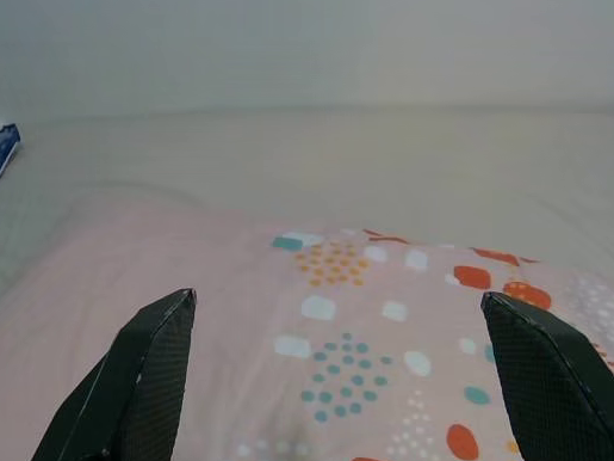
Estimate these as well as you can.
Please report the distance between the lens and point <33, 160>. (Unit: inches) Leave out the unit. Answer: 31.0
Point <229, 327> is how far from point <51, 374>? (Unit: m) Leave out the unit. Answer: 0.119
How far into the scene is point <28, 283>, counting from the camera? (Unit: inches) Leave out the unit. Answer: 15.0
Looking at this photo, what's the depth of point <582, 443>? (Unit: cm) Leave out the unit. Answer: 7.4
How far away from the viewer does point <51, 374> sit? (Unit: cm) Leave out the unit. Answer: 31.4
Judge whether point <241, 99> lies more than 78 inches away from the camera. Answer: No.
